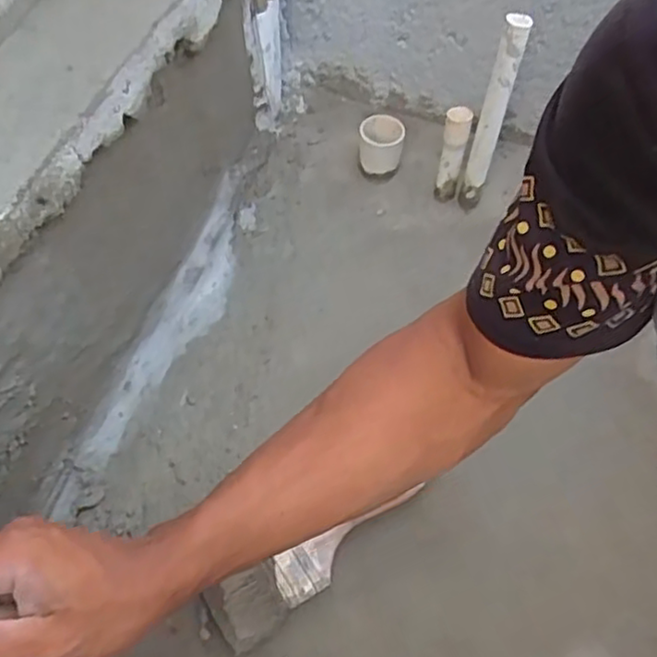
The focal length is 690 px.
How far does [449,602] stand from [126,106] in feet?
1.457

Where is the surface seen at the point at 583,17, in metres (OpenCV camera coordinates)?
(0.236, -0.287, 0.641)

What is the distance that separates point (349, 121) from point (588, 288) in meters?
0.529

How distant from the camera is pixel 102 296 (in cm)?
55.1

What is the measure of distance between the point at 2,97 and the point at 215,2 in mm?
199

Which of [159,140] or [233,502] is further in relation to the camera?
[159,140]

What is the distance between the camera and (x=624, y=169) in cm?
27.0

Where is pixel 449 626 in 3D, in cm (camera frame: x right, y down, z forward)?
(9.3, 22.8, 53.2)

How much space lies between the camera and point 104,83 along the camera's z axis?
1.512 ft

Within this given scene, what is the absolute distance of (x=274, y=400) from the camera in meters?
0.622

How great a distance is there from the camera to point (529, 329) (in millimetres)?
362

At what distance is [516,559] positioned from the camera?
0.562 meters

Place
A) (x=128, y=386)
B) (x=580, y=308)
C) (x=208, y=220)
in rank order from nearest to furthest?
(x=580, y=308), (x=128, y=386), (x=208, y=220)

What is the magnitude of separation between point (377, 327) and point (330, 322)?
0.152 feet

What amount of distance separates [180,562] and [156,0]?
0.391m

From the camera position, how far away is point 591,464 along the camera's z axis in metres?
0.599

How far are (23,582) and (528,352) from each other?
0.289m

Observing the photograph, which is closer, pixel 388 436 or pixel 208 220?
pixel 388 436

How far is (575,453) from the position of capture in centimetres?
60.4

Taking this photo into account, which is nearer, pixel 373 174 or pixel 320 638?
pixel 320 638

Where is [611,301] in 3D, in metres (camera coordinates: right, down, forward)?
(0.135, -0.013, 0.332)

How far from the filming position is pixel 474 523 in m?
0.576

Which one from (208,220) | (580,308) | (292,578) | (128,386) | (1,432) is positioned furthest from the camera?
(208,220)
